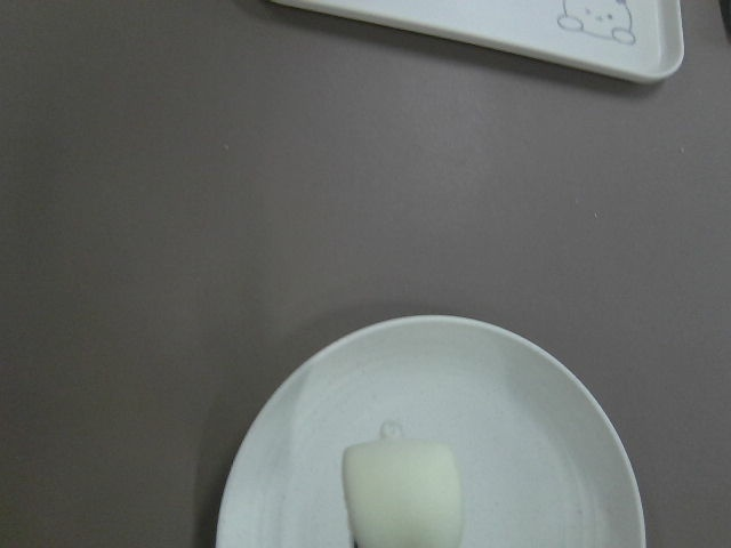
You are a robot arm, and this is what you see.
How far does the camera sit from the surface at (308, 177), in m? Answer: 0.298 m
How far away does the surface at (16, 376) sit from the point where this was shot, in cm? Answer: 24.4 cm
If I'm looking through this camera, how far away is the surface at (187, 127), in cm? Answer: 29.2 cm
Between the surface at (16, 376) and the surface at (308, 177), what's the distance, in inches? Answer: 6.8 in
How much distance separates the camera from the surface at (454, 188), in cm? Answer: 31.4 cm
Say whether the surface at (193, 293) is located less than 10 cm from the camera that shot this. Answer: Nope
